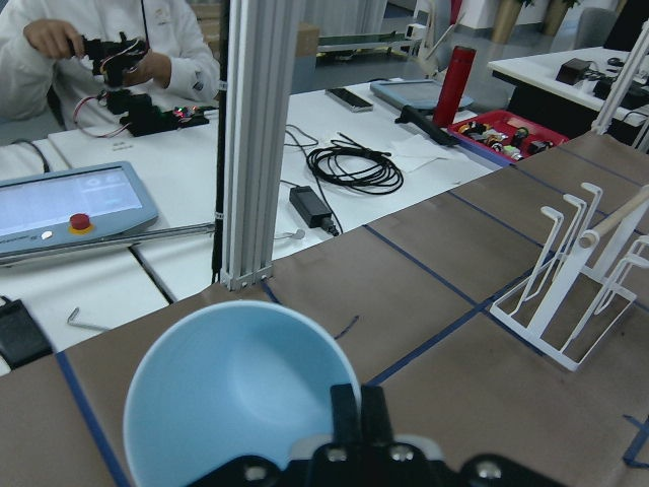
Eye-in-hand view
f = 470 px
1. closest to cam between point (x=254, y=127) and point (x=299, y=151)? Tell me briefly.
Depth-wise, of point (x=254, y=127) and point (x=299, y=151), the nearer is point (x=254, y=127).
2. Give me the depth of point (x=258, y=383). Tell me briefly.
Relative to the camera, point (x=258, y=383) sits at a depth of 8.4 inches.
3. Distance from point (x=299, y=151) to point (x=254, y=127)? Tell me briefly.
The Euclidean distance from point (x=254, y=127) to point (x=299, y=151) measures 26.5 inches.
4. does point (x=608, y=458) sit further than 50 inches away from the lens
No.
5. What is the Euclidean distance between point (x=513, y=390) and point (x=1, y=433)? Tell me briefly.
Point (x=513, y=390) and point (x=1, y=433) sit about 21.6 inches from each other.
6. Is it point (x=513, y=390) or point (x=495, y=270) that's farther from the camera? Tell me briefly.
Depth comparison of point (x=513, y=390) and point (x=495, y=270): the farther is point (x=495, y=270).
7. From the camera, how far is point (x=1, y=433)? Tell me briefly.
Point (x=1, y=433) sits 17.3 inches from the camera.
